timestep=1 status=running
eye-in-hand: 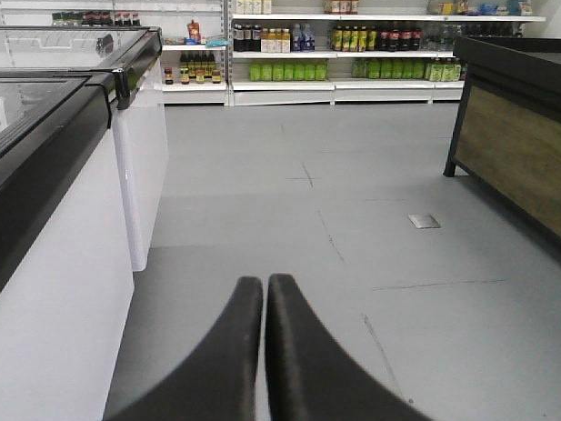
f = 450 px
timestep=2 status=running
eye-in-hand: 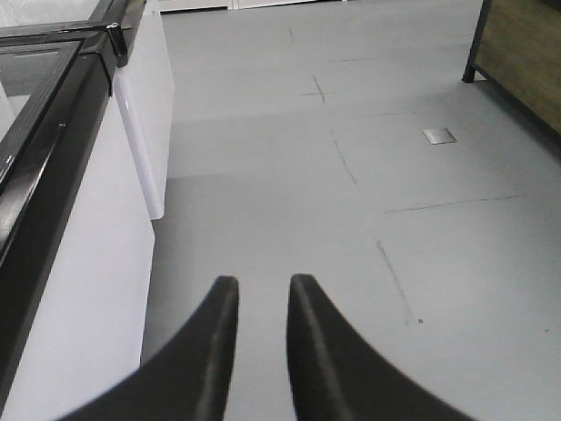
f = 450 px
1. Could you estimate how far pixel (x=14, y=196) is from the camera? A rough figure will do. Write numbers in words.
Forty-four centimetres.
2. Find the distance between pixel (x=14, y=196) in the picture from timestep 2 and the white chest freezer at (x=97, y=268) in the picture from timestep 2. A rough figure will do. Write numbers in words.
Twenty-four centimetres.
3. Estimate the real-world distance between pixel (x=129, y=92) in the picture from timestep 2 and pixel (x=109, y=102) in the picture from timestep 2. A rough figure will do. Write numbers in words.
Twelve centimetres.
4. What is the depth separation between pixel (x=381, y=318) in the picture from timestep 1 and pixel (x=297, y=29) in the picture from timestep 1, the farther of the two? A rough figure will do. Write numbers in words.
Two hundred eighteen centimetres.
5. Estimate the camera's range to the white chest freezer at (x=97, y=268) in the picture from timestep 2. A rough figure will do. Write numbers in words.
Sixty-five centimetres.
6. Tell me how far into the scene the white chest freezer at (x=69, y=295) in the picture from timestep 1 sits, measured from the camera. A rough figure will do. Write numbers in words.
Sixty-one centimetres.
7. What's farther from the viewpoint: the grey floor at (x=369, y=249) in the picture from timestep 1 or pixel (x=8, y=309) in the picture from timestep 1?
The grey floor at (x=369, y=249) in the picture from timestep 1.
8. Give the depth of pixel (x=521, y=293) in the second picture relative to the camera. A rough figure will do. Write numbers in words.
One hundred thirty-six centimetres.
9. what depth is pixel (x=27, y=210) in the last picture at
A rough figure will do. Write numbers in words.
Forty-three centimetres.
